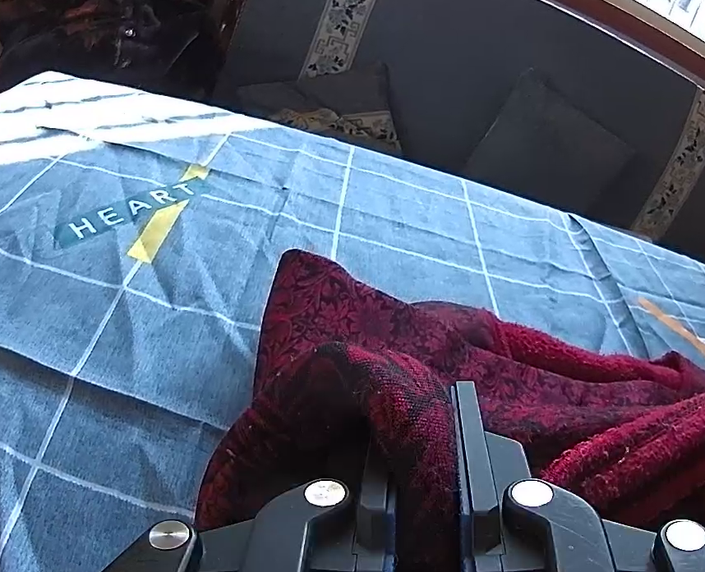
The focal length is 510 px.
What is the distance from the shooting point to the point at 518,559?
6.8 cm

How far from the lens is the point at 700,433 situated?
0.361ft

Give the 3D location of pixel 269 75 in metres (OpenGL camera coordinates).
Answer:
(-0.230, 0.546, -1.241)

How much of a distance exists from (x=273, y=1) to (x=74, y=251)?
3.657 ft

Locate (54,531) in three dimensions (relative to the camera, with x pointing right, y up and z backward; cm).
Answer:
(-12.9, -10.3, -16.8)

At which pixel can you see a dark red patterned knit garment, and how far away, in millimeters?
(504, 365), 288 millimeters

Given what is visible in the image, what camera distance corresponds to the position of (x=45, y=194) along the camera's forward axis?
1.097 feet

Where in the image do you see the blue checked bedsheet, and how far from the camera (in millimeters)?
(11, 349), 224 millimeters

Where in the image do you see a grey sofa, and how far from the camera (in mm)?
[504,70], 1162 mm

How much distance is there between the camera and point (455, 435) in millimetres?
101

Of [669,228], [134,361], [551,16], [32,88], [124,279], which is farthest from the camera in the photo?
[669,228]

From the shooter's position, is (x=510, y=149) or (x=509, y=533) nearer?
(x=509, y=533)

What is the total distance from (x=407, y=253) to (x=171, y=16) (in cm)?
79.9

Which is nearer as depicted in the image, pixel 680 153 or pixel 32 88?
pixel 32 88

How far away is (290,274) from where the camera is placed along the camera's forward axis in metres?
0.27

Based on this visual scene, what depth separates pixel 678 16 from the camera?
128.7cm

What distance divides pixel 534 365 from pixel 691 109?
4.216 feet

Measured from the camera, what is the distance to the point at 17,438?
192mm

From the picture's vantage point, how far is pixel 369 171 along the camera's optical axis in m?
0.50

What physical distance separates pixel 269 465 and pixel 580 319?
35.2cm
